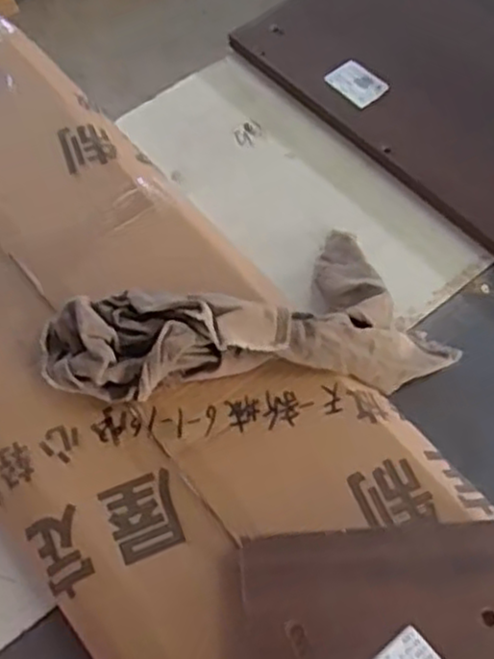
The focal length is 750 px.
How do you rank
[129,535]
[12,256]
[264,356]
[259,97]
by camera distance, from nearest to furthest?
[129,535]
[264,356]
[12,256]
[259,97]

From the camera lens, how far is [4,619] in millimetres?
572

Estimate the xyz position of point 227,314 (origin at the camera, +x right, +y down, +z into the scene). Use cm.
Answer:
(-1.5, -1.1, 56.7)

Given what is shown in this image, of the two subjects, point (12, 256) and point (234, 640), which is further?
point (12, 256)

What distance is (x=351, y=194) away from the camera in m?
0.74

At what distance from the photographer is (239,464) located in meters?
0.56

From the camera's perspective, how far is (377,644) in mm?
470

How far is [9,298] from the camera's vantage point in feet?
2.10

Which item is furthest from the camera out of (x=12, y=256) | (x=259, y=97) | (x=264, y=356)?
(x=259, y=97)

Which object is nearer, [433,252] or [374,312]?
[374,312]

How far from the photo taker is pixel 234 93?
0.82m

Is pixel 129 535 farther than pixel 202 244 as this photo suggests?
No

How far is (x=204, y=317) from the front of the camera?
0.57 m

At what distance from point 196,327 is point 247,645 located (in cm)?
22.3

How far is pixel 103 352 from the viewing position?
1.855 ft

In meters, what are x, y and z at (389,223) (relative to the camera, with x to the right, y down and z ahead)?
(0.138, -0.102, 0.729)

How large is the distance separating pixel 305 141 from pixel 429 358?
285mm

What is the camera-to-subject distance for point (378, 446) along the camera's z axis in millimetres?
557

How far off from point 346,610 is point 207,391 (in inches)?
7.54

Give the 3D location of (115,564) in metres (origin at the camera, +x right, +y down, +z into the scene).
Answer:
(-0.091, 0.163, 0.524)

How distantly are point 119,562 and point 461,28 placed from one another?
0.69m

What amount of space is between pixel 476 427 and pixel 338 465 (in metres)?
0.16

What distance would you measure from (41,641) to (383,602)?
0.26 meters
